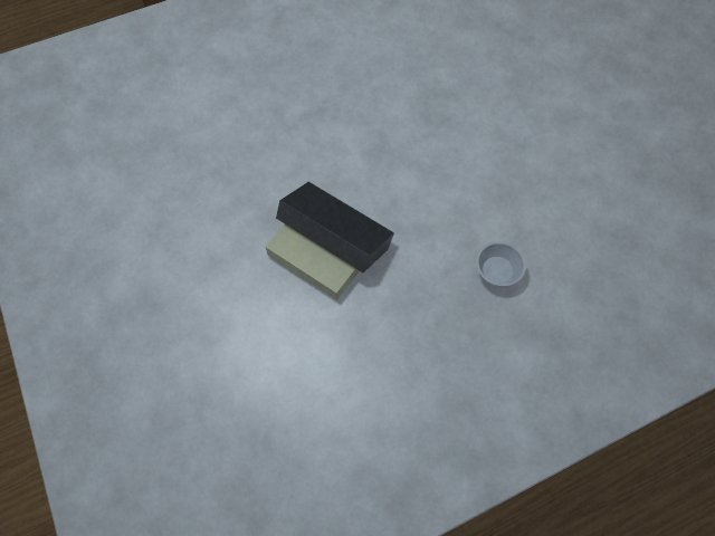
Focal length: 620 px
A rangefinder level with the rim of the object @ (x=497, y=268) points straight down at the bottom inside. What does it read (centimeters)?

2.4 centimetres

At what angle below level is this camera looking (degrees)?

64 deg

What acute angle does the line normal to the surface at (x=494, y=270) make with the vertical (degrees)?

0 deg

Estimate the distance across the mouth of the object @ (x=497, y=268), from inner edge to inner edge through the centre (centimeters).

6.9 centimetres

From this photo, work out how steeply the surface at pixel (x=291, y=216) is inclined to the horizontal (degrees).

64 deg

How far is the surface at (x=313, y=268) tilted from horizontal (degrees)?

1 deg

